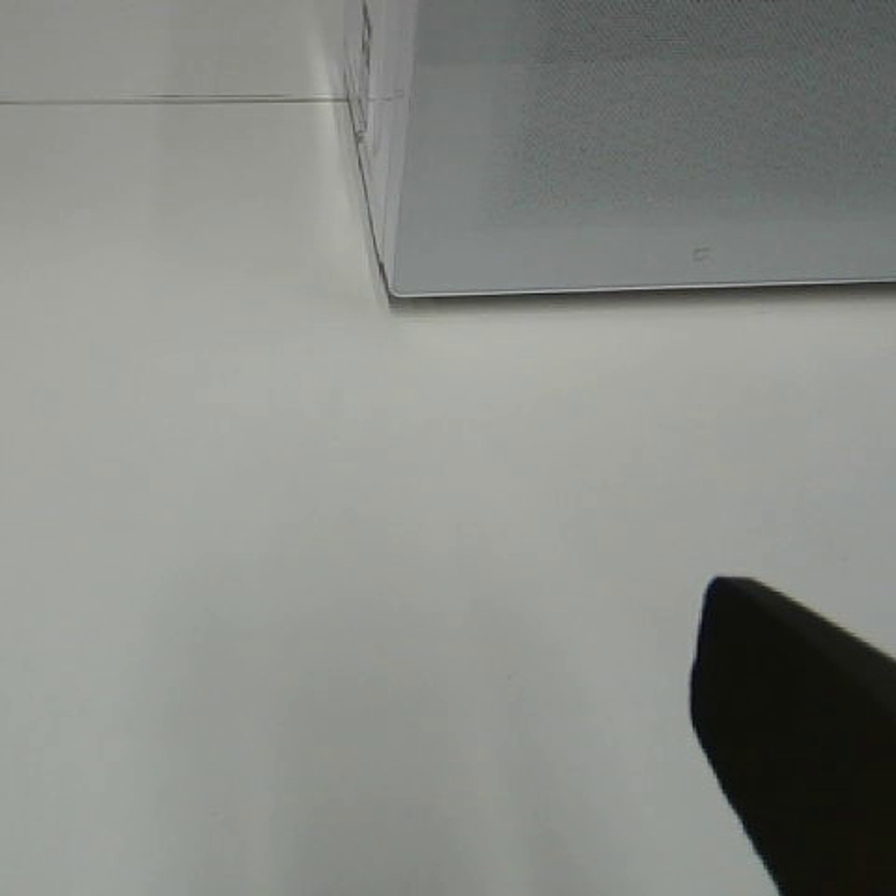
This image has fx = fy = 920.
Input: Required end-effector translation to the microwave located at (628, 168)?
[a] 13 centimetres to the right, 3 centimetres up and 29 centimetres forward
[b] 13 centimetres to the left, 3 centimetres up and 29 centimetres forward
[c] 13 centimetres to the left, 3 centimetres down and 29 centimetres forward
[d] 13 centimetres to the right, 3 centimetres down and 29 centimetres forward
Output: [a]
